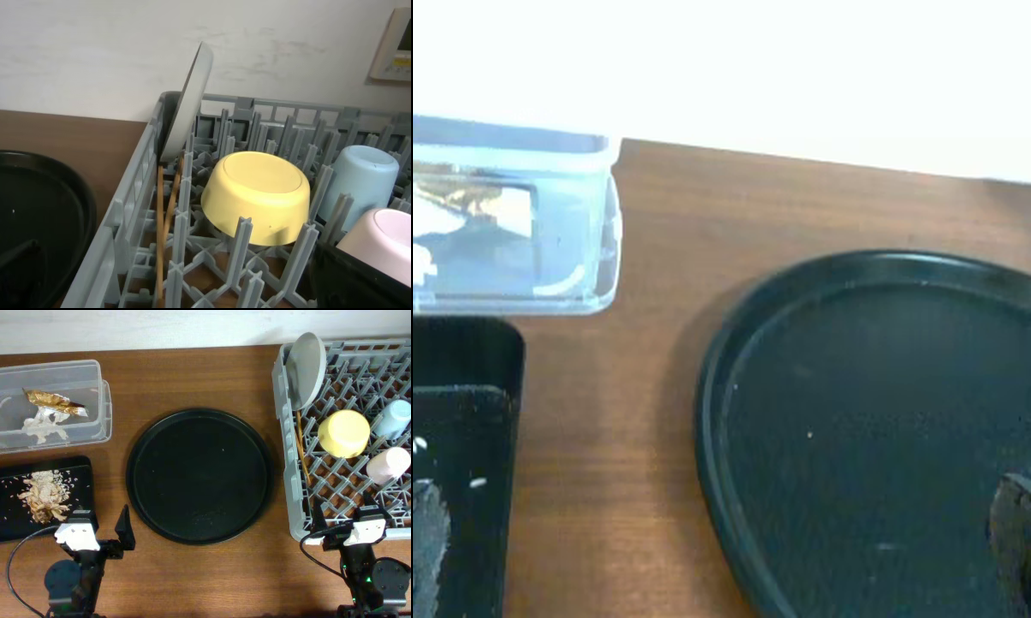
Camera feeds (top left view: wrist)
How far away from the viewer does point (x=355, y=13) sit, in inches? Around 21.6in.
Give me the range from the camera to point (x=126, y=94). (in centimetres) Point (x=126, y=94) sits about 59.8cm away.
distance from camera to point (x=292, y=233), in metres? 0.276m from the camera.
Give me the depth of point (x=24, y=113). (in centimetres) 59.8cm from the camera.
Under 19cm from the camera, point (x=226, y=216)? no
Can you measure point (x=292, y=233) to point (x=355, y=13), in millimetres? About 480mm, straight-line.
